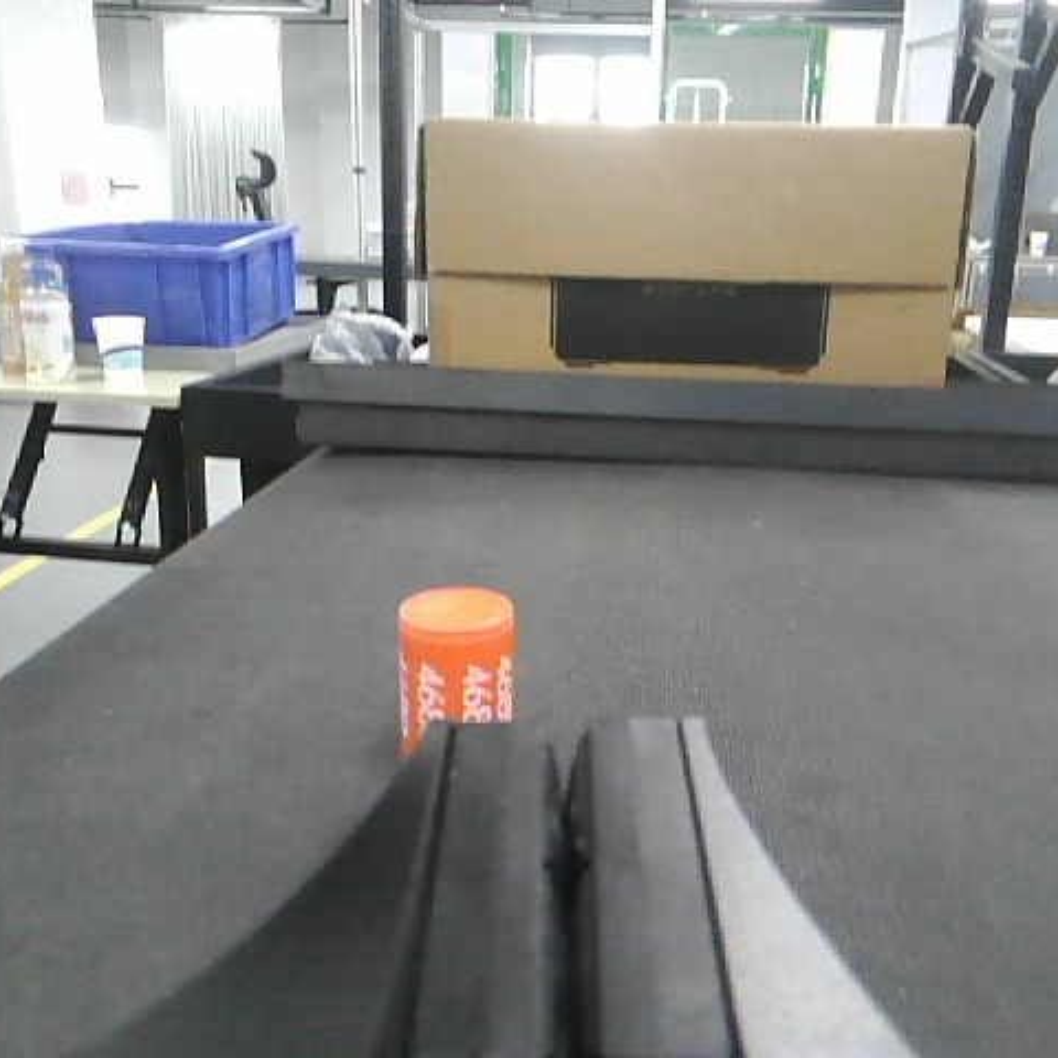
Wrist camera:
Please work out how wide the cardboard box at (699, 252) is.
21.2 cm
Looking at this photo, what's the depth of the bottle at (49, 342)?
147.7 cm
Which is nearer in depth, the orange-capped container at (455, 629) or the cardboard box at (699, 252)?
The orange-capped container
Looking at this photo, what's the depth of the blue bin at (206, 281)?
159.9 cm
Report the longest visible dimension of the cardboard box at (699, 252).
47.0 cm
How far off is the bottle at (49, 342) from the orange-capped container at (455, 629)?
126.1 cm
